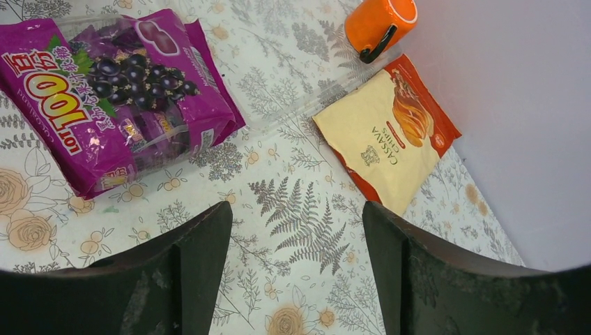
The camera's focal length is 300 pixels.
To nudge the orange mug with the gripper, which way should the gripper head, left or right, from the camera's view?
right
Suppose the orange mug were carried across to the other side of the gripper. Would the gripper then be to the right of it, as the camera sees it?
yes
